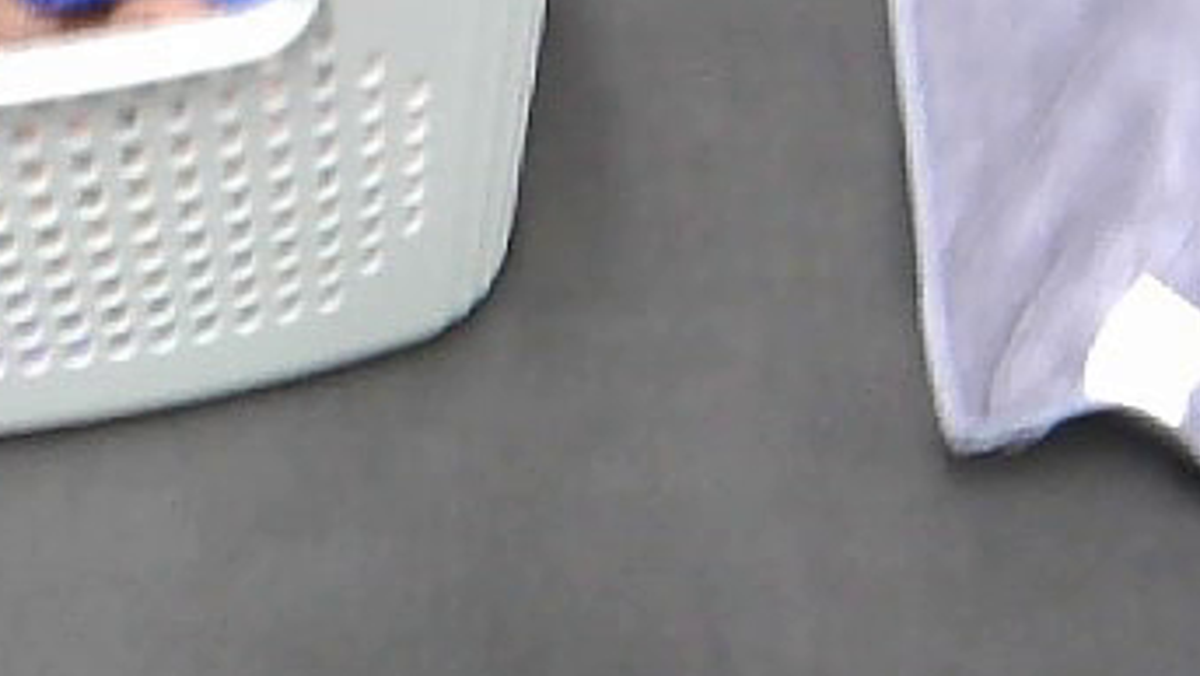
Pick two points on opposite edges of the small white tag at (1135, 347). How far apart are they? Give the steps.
Physical span ≈ 2.6 cm
Endpoints: (1104, 325), (1193, 387)
Span in the image = sqrt((1193 - 1104)^2 + (387 - 325)^2) = 108 px
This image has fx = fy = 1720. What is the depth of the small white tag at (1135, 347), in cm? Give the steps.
Depth = focal length * physical span / span in the image = 1720 * 2.6 / 108 = 41.4 cm
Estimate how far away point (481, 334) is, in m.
0.455
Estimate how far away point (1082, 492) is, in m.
0.431
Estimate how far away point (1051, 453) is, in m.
0.437
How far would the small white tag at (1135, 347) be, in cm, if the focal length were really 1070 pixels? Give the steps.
Depth = focal length * physical span / span in the image = 1070 * 2.6 / 108 = 25.8 cm
